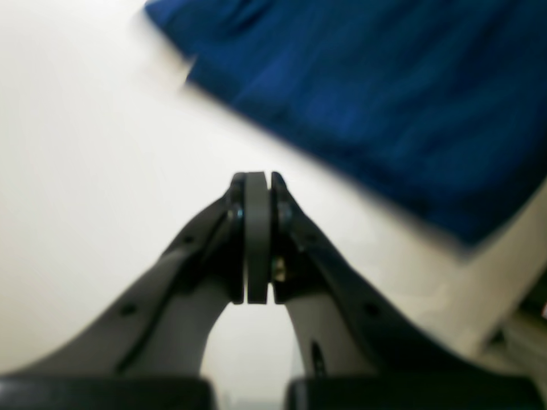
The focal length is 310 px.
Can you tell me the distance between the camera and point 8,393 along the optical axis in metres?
0.037

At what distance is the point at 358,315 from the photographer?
0.200 ft

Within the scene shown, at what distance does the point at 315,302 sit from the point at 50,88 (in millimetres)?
256

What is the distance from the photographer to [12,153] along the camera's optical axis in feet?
0.760

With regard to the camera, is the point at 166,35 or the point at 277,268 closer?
the point at 277,268

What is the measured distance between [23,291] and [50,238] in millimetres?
51

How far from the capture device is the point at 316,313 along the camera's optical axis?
0.077 metres

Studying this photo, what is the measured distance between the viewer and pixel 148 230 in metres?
0.210

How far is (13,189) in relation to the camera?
0.232 meters

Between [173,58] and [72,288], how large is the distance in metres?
0.182

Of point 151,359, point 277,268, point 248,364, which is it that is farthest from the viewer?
point 248,364

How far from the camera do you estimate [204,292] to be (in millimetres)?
83

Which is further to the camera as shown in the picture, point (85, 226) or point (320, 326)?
point (85, 226)

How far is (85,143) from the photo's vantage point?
219mm

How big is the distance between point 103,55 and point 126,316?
222 mm

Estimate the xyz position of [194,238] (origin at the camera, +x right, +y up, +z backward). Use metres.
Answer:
(-0.022, -0.009, -0.084)

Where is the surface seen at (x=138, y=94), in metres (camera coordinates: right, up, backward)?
(-0.095, 0.077, -0.211)
